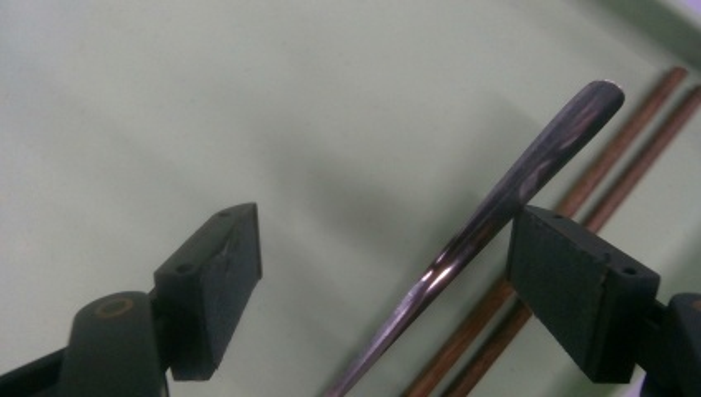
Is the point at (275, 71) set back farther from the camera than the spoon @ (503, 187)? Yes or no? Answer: yes
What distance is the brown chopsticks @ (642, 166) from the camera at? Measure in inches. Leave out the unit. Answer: 4.1
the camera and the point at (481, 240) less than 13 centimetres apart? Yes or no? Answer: yes
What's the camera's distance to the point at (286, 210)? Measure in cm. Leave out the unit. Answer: 12.0
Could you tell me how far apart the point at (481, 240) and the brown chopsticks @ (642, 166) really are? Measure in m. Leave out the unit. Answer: 0.054
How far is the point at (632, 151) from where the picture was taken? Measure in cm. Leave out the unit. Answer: 10.5
